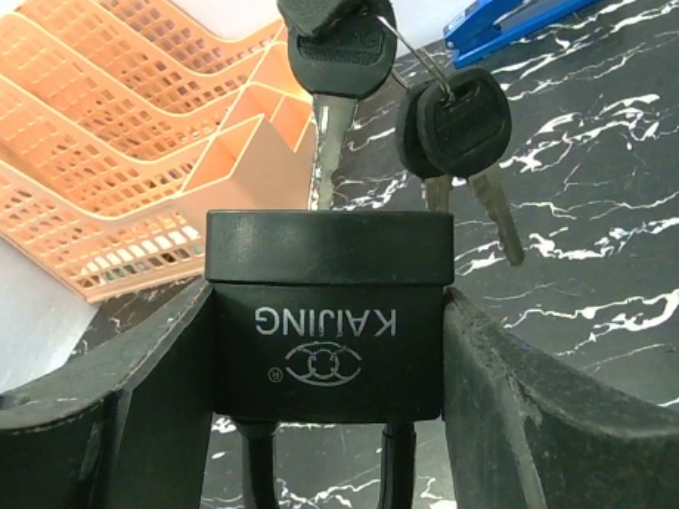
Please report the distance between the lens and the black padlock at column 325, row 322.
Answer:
124 millimetres.
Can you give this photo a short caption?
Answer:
Gripper holding a black padlock with keys
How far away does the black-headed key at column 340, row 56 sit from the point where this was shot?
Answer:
139 millimetres.
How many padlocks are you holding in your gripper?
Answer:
You are holding one padlock.
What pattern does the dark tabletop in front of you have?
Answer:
It has a marble-like pattern of white veins on a dark background.
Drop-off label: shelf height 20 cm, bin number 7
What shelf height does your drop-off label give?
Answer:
20 cm
